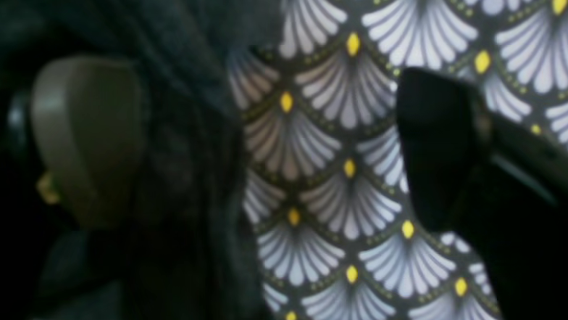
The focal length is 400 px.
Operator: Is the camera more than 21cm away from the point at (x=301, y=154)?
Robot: No
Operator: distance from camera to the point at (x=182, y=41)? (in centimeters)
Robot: 9.0cm
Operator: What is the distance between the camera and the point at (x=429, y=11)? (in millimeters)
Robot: 112mm
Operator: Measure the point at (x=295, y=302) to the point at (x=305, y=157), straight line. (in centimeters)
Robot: 5.5cm
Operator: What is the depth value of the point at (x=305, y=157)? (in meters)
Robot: 0.128m
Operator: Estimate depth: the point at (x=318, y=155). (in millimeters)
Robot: 128mm
